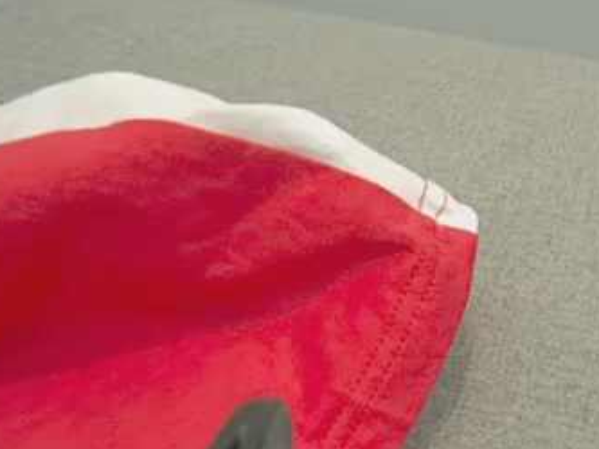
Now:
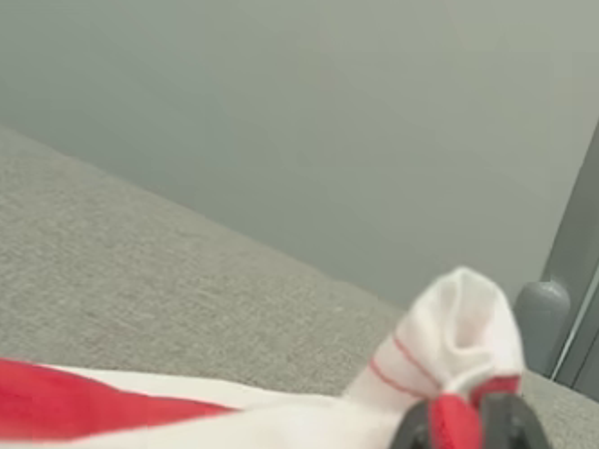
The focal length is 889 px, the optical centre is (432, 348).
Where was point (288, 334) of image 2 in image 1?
[487, 62]
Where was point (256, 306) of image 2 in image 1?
[451, 51]
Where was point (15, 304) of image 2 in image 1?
[283, 71]
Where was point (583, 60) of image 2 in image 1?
out of view
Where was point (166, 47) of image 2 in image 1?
out of view
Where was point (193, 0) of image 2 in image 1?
out of view
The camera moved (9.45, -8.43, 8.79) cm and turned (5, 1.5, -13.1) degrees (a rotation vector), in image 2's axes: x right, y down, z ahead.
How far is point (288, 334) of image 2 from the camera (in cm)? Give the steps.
Match in image 1: (487, 62)
Lens distortion: small
Corrected for the turn = (487, 62) rotated by (-5, -1.5, 13.1) degrees = (516, 162)
Shift in x = 516 − 288 = 228 px
Pixels from centre = 516 − 432 = 84 px
Depth = (focal length × move right − pixels from centre × move ahead) / shift = (889 × 9.45 − 84 × 8.79) / 228 = (8401.05 − 738.36) / 228 = 7662.69 / 228 = 33.6 cm
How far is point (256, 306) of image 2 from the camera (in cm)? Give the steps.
Match in image 1: (451, 51)
Lens distortion: small
Corrected for the turn = (451, 51) rotated by (-5, -1.5, 13.1) degrees = (484, 144)
Shift in x = 484 − 256 = 228 px
Pixels from centre = 484 − 432 = 52 px
Depth = (focal length × move right − pixels from centre × move ahead) / shift = (889 × 9.45 − 52 × 8.79) / 228 = (8401.05 − 457.08) / 228 = 7943.97 / 228 = 34.8 cm
